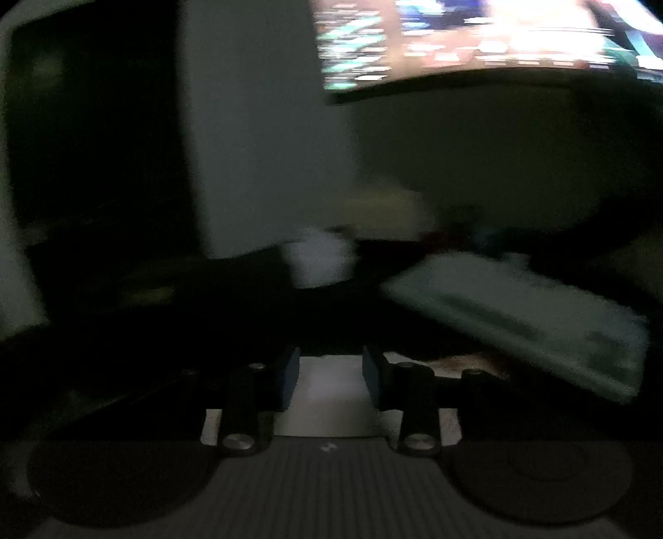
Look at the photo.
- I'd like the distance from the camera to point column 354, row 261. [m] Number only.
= 0.508
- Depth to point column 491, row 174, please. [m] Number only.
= 0.498
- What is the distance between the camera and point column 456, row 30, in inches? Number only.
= 8.6
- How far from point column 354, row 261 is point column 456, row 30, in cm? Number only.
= 37.7
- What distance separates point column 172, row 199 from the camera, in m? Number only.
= 1.158
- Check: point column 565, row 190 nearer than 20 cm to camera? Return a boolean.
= False
